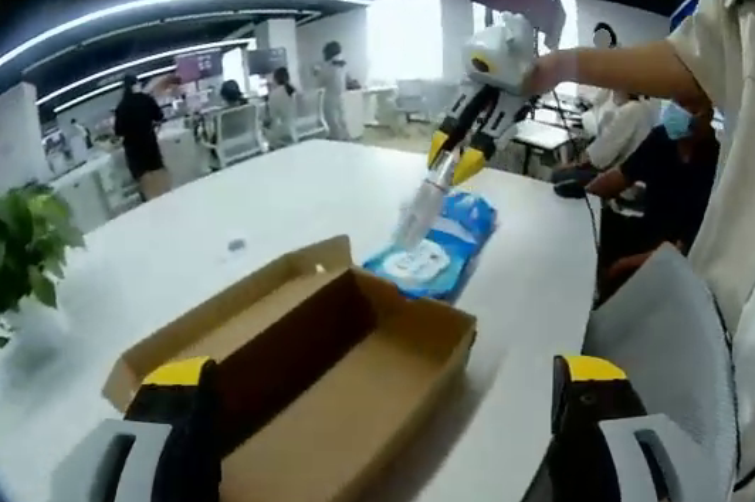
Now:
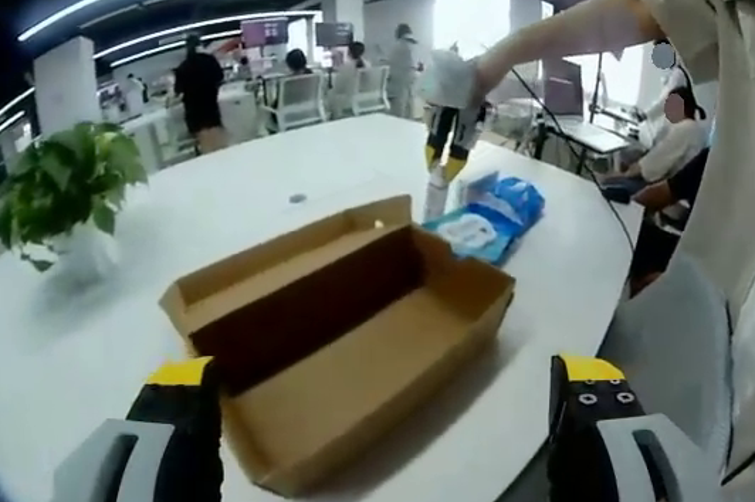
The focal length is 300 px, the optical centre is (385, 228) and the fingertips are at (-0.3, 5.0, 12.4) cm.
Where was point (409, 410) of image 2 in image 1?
[383, 473]
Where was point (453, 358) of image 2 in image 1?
[426, 406]
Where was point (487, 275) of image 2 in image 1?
[444, 315]
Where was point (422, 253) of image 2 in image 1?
[368, 297]
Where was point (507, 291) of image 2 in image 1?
[469, 331]
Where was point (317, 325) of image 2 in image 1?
[270, 391]
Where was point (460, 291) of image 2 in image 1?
[418, 334]
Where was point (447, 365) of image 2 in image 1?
[422, 414]
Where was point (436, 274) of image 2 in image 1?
[388, 315]
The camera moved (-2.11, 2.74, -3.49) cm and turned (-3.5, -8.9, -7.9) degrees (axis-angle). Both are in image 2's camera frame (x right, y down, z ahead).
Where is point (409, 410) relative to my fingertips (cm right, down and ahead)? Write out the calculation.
Same point in image 1: (383, 473)
Lens distortion: too large to triangulate
Depth by eye ≈ 23.5 cm
Right of the camera ≈ 2.1 cm
Down from the camera ≈ 16.4 cm
From the fingertips = (right, down, depth) - fingertips = (2.1, 16.4, 23.5) - (-0.3, 5.0, 12.4) = (2.4, 11.4, 11.1) cm
Between the fingers? no
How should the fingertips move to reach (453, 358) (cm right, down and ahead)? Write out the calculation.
Same point in image 1: (426, 406)
Lens distortion: too large to triangulate
Depth by eye ≈ 24.0 cm
Right of the camera ≈ 5.9 cm
Down from the camera ≈ 11.3 cm
From the fingertips = (right, down, depth) - fingertips = (5.9, 11.3, 24.0) - (-0.3, 5.0, 12.4) = (6.2, 6.3, 11.6) cm
Between the fingers? no
